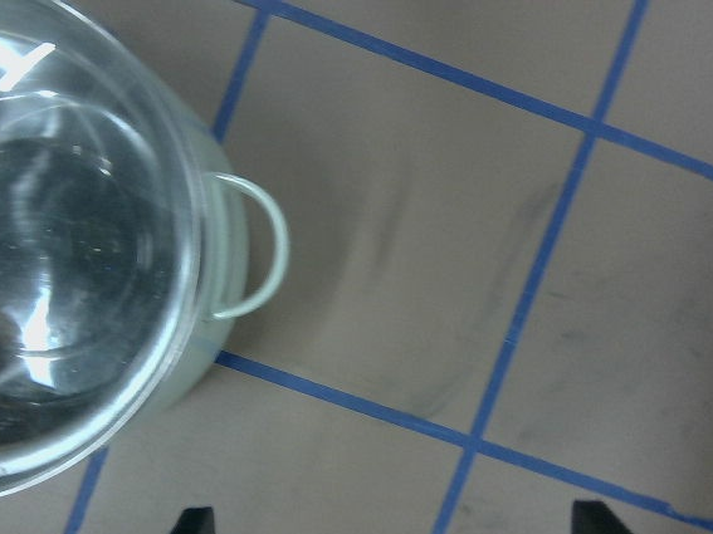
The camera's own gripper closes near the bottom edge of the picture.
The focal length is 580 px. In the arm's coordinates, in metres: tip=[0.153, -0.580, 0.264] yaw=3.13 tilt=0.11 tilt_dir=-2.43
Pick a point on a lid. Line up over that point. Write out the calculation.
Lid: at (69, 189)
Spot straight below the gripper: (333, 376)
Error right in the image ≈ -0.161 m
Error up in the image ≈ 0.128 m
Image right, in the arm's axes = (cos(yaw), sin(yaw)) = (cos(3.13), sin(3.13)) = (-1.000, 0.012)
Image up, in the arm's axes = (-sin(yaw), cos(yaw)) = (-0.012, -1.000)
Move = error right × image right + error up × image up = -0.161 × (-1.000, 0.012) + 0.128 × (-0.012, -1.000) = (0.159, -0.130) m
Goal = tip + move = (0.153, -0.580) + (0.159, -0.130) = (0.312, -0.710) m
Length of the move = √(0.159² + (-0.130)²) = 0.205 m
Lined up to begin with (within 0.02 m)? 0.205 ≥ 0.02, so no
